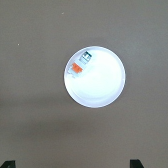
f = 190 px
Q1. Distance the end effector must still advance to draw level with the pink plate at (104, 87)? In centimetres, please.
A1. 44.2

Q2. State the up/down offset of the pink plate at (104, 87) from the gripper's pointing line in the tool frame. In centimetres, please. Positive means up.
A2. 2.6

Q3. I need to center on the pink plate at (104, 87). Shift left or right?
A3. right

